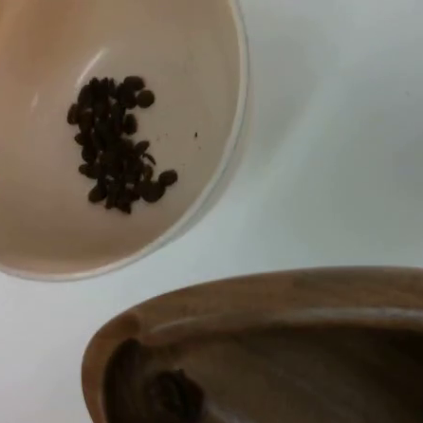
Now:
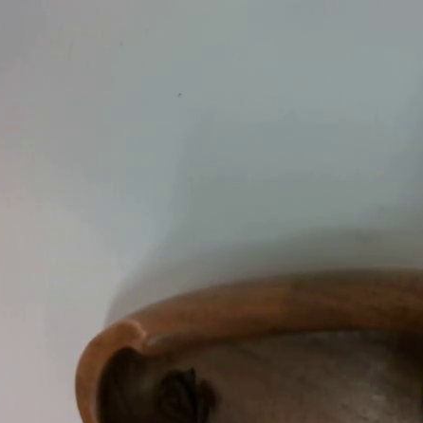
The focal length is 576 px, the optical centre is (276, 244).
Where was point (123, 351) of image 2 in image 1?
moved
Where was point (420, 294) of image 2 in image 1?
moved
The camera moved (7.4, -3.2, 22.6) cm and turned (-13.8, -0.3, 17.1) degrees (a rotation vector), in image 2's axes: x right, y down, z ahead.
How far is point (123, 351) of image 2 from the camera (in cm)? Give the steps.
Same point in image 1: it moved, so can't triangulate
Depth ~ 12.9 cm
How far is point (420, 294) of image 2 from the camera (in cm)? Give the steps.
Same point in image 1: it moved, so can't triangulate
Depth ~ 11.3 cm
